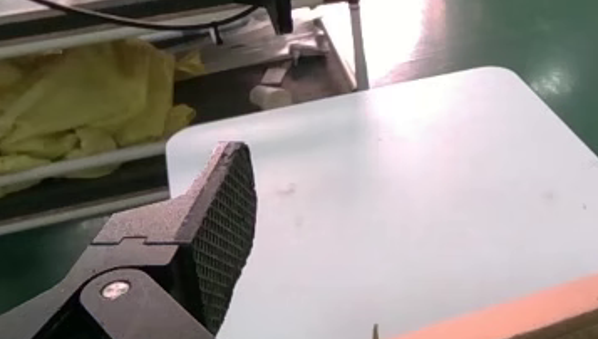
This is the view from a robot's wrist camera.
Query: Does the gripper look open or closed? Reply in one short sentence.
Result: Only one finger is clearly in view, so I can't tell for sure whether the gripper is open or closed.
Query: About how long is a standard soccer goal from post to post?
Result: About 7.3 metres (24 feet)
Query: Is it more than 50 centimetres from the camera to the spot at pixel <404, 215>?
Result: Yep
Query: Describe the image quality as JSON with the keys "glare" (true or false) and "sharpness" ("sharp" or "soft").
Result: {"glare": true, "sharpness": "soft"}
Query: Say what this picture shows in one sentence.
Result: A black gripper finger with a textured pad is seen over a pale, round-cornered surface, with crumpled yellow material on a rack to the left and a green floor behind.
